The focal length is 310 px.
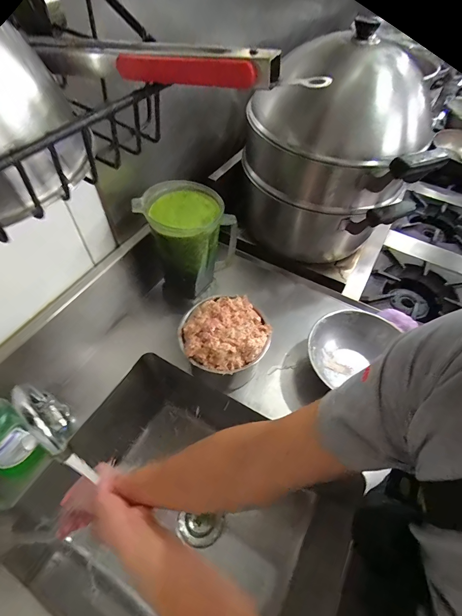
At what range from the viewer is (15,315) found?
1.812ft

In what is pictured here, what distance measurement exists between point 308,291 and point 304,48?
0.514 meters

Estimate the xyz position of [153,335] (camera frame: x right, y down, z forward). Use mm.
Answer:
(-213, 75, 850)

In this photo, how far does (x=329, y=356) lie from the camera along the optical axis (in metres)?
0.709

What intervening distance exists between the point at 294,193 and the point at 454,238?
2.615 ft

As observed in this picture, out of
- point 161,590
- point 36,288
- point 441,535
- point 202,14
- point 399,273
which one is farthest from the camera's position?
point 399,273

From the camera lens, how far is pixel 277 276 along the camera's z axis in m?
0.871

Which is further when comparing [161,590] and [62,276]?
[62,276]

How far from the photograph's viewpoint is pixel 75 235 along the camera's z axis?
0.556 metres

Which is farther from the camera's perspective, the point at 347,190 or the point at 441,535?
the point at 347,190

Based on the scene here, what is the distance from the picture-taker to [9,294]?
537 mm

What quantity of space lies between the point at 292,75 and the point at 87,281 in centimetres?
60.7

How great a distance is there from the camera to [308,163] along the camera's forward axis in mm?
618

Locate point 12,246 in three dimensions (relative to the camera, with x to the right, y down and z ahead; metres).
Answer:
(-0.367, -0.103, 0.515)

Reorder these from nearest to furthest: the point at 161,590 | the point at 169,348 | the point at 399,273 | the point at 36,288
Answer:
1. the point at 161,590
2. the point at 36,288
3. the point at 169,348
4. the point at 399,273

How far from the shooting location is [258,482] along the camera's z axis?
32.9cm

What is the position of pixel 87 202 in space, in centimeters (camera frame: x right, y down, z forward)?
(-25.4, -18.6, 54.2)

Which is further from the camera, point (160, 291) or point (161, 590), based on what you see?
point (160, 291)

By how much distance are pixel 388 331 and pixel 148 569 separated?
61.1cm

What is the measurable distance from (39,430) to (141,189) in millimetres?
450

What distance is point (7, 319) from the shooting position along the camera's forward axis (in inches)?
21.42

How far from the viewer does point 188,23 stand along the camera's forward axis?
63.6 cm

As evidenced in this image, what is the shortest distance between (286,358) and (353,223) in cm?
34.3
